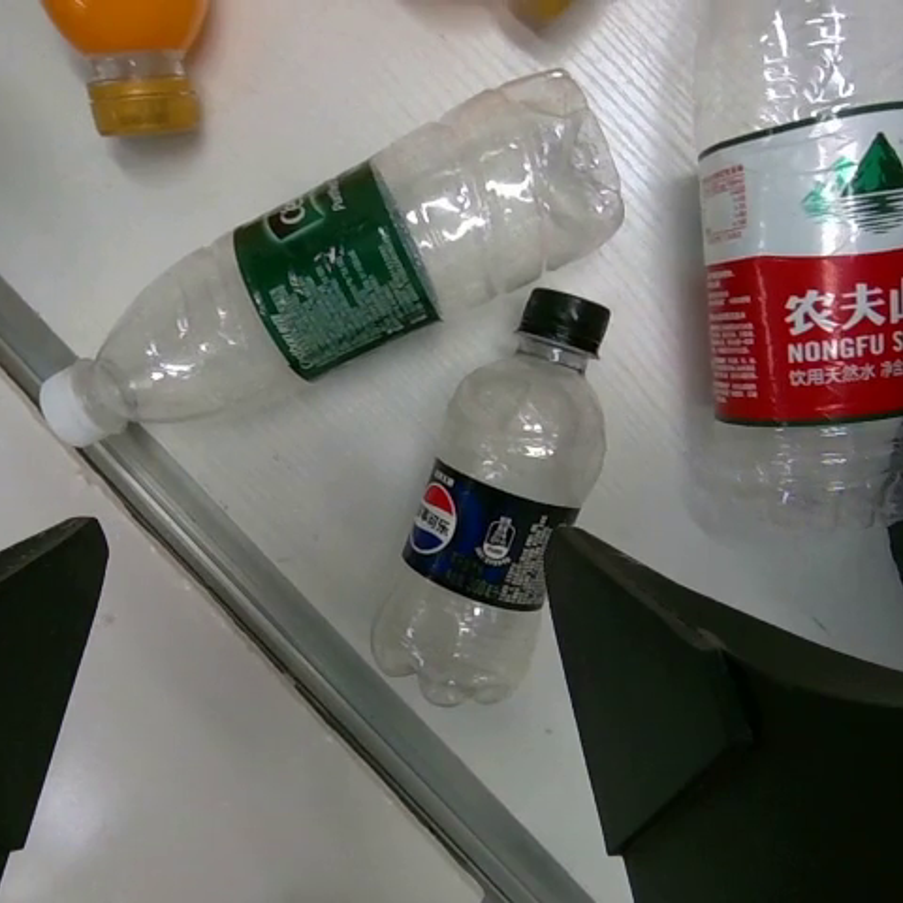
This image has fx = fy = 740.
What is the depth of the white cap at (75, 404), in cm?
29.0
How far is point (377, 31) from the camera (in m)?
0.288
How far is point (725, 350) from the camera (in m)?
0.241
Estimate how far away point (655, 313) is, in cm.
28.4
